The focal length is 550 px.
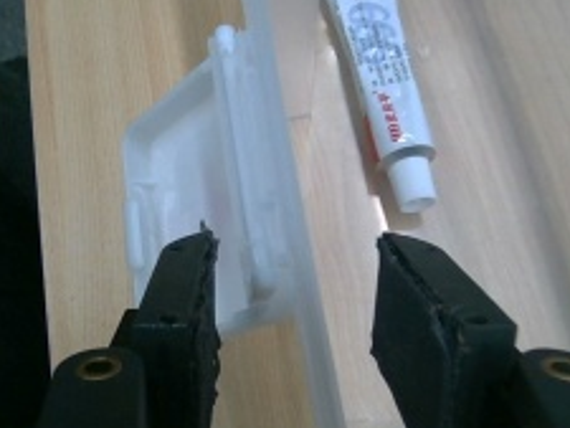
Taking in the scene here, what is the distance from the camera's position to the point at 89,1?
252 mm

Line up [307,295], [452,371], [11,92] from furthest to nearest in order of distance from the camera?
[11,92] > [307,295] > [452,371]

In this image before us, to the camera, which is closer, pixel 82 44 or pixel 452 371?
pixel 452 371

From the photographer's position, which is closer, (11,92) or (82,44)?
(82,44)

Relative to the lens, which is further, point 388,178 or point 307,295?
point 388,178

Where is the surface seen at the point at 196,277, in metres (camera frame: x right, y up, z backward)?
(-0.014, -0.010, -0.084)

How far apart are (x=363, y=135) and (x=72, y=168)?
0.119 metres

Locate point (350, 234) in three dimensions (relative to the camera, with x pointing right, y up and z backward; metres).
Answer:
(0.024, -0.008, -0.210)

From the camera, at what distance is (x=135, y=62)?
0.240 m

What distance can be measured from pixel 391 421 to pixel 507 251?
7.5 cm

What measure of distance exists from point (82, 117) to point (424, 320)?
193 mm

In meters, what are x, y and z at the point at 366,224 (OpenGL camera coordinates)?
(0.030, -0.004, -0.211)

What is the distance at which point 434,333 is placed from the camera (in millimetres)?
76

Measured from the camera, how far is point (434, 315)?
77 millimetres

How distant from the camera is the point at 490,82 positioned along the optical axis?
232 millimetres

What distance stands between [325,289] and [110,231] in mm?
87

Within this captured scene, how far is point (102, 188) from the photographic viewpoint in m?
0.219

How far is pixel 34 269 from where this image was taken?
0.827ft

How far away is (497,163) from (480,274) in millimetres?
46

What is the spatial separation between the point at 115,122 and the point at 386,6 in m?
0.120

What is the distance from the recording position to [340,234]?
210 mm

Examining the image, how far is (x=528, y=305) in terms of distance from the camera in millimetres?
200

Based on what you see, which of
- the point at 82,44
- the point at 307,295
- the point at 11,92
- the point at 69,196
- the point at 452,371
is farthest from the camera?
the point at 11,92
